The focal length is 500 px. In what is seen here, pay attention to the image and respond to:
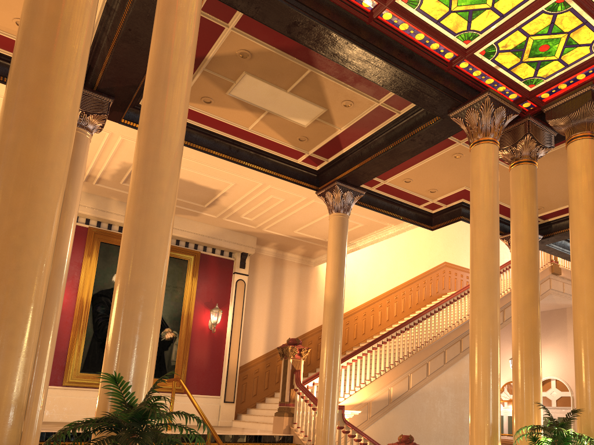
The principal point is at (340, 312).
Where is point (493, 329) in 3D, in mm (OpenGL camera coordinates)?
(1816, -205, -5838)

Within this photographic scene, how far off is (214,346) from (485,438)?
324 inches

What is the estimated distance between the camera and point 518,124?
22.1ft

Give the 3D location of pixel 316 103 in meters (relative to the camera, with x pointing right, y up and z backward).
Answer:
(-0.33, 2.95, -7.11)

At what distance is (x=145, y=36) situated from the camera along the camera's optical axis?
5.54 m

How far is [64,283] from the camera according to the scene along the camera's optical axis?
6227 mm

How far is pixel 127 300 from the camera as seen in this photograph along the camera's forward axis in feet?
11.6

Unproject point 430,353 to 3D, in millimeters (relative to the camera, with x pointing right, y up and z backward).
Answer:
(2172, -940, -11581)

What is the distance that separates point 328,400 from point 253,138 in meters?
4.42

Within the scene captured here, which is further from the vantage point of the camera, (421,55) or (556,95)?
(556,95)

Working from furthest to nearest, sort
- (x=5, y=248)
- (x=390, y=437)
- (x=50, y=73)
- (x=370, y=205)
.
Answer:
(x=390, y=437)
(x=370, y=205)
(x=50, y=73)
(x=5, y=248)

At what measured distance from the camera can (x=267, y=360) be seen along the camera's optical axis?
1341 cm

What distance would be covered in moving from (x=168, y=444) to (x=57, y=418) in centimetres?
899

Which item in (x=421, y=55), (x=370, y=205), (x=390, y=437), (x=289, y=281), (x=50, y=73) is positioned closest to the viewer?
(x=50, y=73)

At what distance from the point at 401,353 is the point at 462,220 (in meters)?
3.11

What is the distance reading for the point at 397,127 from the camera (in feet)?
24.5

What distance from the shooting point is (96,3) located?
293 centimetres

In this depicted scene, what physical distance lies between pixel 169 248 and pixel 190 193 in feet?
23.9

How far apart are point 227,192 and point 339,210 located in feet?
9.42

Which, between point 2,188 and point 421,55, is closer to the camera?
point 2,188

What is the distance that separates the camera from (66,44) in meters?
2.70

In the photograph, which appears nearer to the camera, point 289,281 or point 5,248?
point 5,248

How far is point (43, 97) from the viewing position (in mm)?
2597
